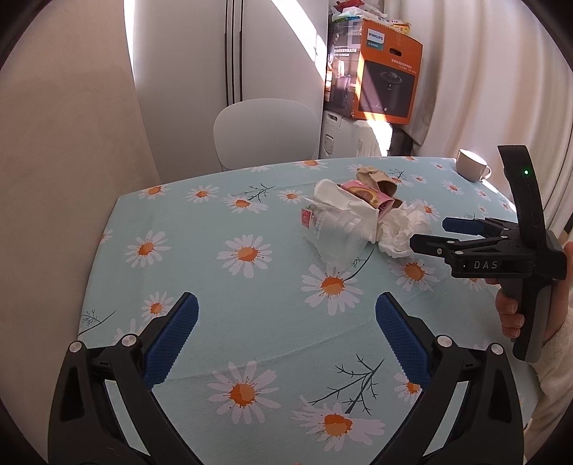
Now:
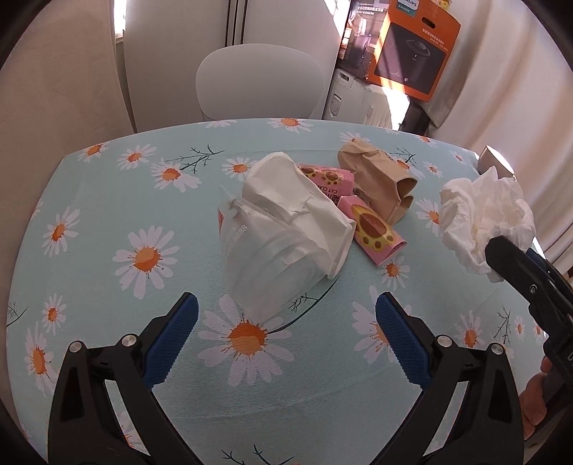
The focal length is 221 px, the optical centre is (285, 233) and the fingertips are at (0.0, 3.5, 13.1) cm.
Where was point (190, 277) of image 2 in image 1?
[284, 260]
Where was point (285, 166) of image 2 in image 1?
[331, 186]
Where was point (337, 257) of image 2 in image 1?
[374, 228]
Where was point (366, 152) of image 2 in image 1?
[371, 171]
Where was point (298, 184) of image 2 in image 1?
[340, 195]
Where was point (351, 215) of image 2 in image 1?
[374, 206]
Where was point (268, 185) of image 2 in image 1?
[326, 197]
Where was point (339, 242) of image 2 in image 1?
[373, 219]
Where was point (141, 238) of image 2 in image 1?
[237, 243]
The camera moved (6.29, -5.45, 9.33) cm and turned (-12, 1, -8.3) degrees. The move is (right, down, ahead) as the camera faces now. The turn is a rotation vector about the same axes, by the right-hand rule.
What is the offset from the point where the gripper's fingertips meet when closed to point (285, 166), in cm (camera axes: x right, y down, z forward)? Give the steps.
Same point in image 1: (331, 186)
Lens distortion: small
With the camera's turn undone = (331, 186) rotated by (12, -1, 8.3) degrees = (340, 143)
Disparity in x = 340 - 285 = 55 px
Pixels from centre = 340 - 285 = 55 px
Depth = (focal length × move right - pixels from centre × move ahead) / disparity = (221 × 6.29 - 55 × 9.33) / 55 = (1390.09 - 513.15) / 55 = 876.94 / 55 = 15.9 cm
Right of the camera = (x - centre x) × depth / focal length = (285 - 285) × 15.9 / 221 = 0.0 cm
Down from the camera = (y - centre y) × depth / focal length = (166 - 233) × 15.9 / 221 = -4.8 cm
Offset = (right, down, depth) - fingertips = (0.0, -4.8, 15.9) - (0.0, 3.5, 13.1) = (0.0, -8.3, 2.8) cm
Between the fingers? no
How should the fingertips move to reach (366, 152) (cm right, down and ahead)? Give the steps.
Same point in image 1: (371, 171)
Lens distortion: too large to triangulate
Depth by eye ≈ 19.8 cm
Right of the camera ≈ 8.0 cm
Down from the camera ≈ -8.0 cm
Offset = (right, down, depth) - fingertips = (8.0, -8.0, 19.8) - (0.0, 3.5, 13.1) = (8.0, -11.5, 6.7) cm
Between the fingers? no
